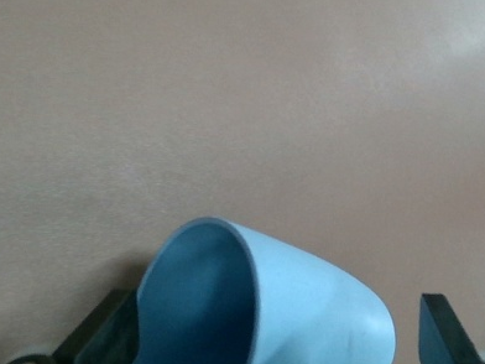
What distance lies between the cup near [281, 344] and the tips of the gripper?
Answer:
20 mm
